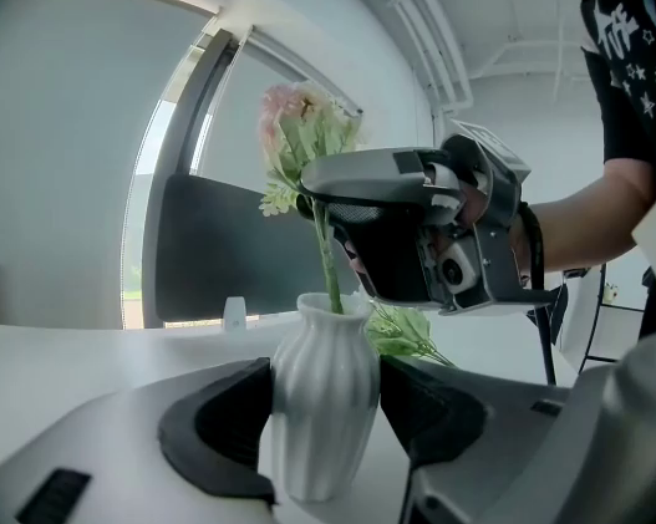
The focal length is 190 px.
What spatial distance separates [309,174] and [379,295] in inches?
4.03

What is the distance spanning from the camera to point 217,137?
1.503 ft

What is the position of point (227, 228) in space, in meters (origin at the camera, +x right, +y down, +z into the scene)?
(-0.169, -0.058, 0.291)

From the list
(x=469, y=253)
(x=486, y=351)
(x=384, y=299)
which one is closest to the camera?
(x=469, y=253)

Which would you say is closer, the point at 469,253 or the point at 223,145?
the point at 469,253

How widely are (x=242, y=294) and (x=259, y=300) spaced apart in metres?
0.04

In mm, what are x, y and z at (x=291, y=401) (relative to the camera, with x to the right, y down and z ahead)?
(-15, 57, 65)

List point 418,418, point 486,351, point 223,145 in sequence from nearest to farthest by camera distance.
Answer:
point 418,418 < point 486,351 < point 223,145

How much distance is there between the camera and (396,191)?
0.364 feet

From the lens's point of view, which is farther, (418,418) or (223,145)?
(223,145)

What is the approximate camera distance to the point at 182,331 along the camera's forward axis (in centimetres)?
25.3

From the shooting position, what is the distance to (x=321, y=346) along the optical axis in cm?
7.2

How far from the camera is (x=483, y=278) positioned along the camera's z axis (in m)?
0.09

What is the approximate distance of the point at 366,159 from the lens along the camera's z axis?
10.9 centimetres

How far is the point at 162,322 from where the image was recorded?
0.764 feet

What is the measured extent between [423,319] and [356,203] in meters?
0.23

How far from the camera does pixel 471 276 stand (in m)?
0.10

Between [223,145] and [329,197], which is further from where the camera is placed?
[223,145]

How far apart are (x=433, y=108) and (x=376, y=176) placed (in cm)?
244.1

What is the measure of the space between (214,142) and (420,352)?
0.71 m

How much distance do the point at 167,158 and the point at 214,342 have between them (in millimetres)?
530

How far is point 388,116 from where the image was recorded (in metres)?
0.86

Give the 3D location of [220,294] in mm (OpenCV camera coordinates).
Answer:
(-184, 55, 294)
